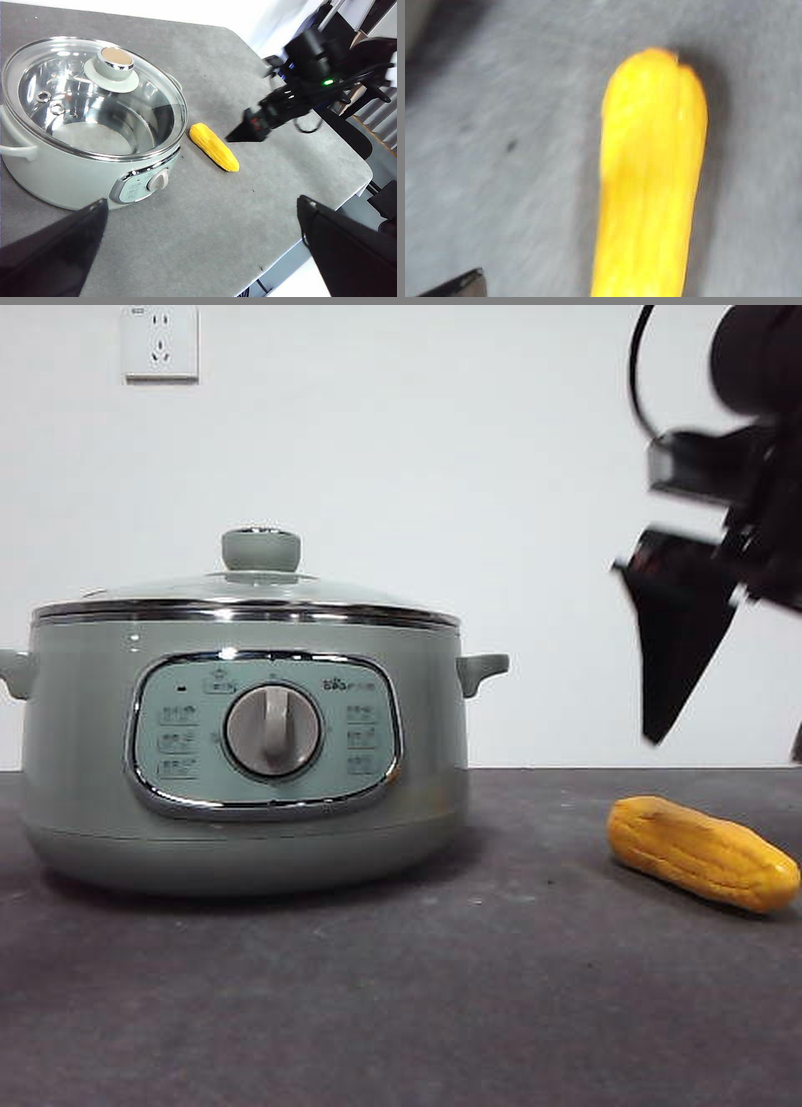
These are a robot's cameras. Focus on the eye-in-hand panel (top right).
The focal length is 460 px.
Prompt: How would the gripper need to translate, in its own coordinates, for its tips to touch the corn @ column 643, row 219? Roughly is fine. Answer in a sentence.
Response: The fingertips will meet the corn @ column 643, row 219 after a gripper-frame move of 0 centimetres to the left, 0 centimetres up and 4 centimetres forward.

